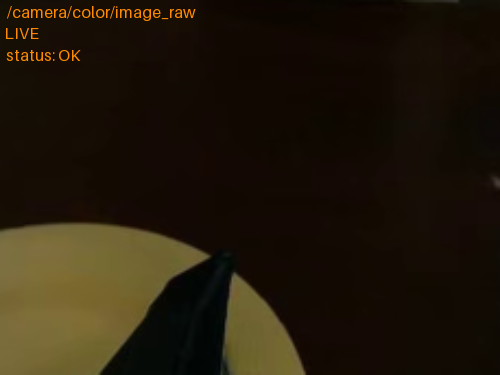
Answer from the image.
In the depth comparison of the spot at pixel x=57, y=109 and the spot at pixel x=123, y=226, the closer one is the spot at pixel x=123, y=226.
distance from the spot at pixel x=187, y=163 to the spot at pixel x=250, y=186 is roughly 0.044 meters
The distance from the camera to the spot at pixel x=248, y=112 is 0.365 meters.
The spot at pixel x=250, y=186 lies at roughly 0.302 meters from the camera.
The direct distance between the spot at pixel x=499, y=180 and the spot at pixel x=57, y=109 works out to 0.271 meters.
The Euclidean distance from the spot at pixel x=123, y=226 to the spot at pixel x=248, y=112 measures 0.115 meters.
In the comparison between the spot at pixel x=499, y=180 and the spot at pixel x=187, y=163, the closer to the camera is the spot at pixel x=499, y=180.
